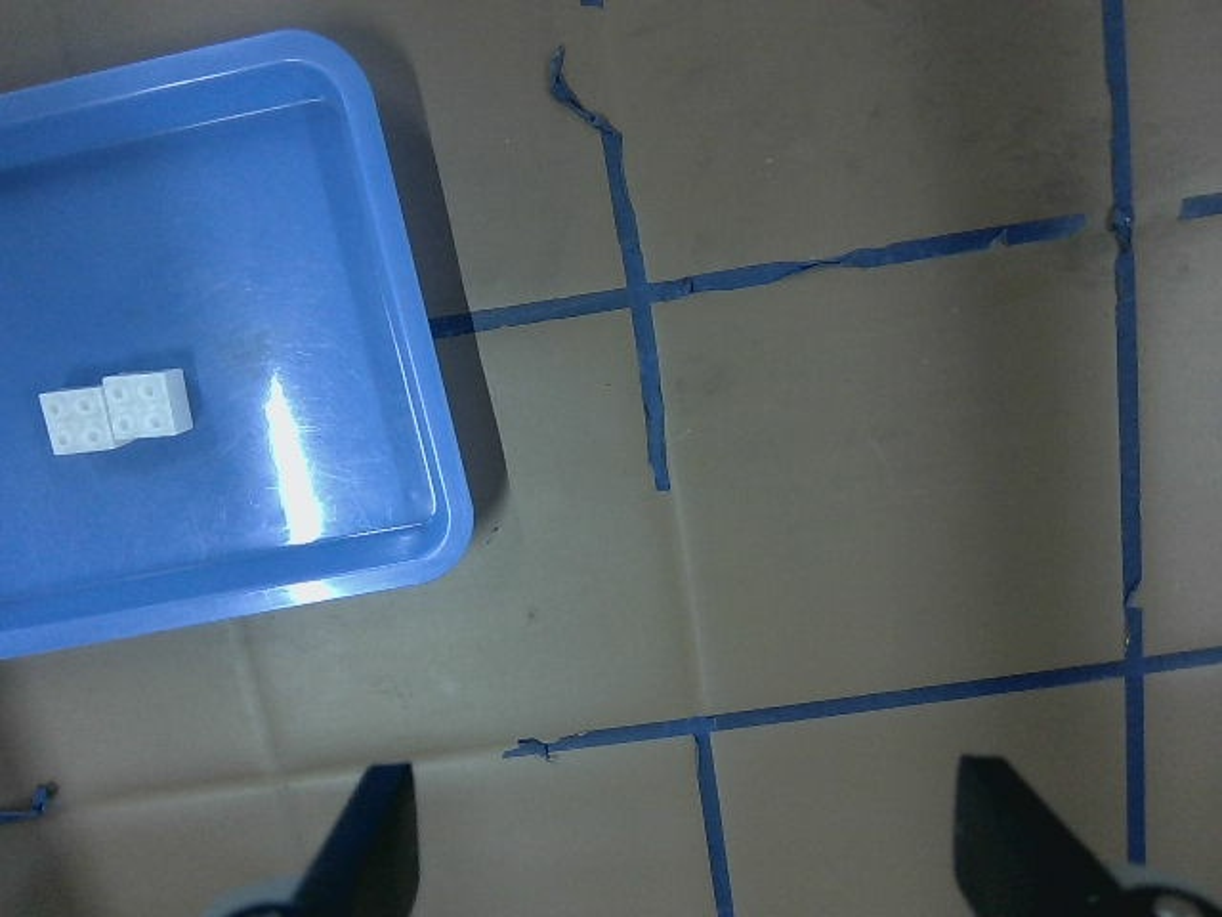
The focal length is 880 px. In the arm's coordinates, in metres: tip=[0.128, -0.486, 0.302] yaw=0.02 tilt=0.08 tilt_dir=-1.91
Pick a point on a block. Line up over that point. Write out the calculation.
Block: pixel (146, 402)
Spot straight below the gripper: (656, 472)
Offset right in the picture: about -0.253 m
Offset up in the picture: about 0.042 m
Picture right, in the arm's axes = (cos(yaw), sin(yaw)) = (cos(0.02), sin(0.02)) = (1.000, 0.020)
Picture up, in the arm's axes = (-sin(yaw), cos(yaw)) = (-0.020, 1.000)
Move = offset right * picture right + offset up * picture up = -0.253 * (1.000, 0.020) + 0.042 * (-0.020, 1.000) = (-0.254, 0.037) m
Goal = tip + move = (0.128, -0.486) + (-0.254, 0.037) = (-0.126, -0.449) m
Distance to move = sqrt((-0.254)^2 + 0.037^2) = 0.257 m
Lined up to begin with (within 0.02 m)? 0.257 >= 0.02, so no
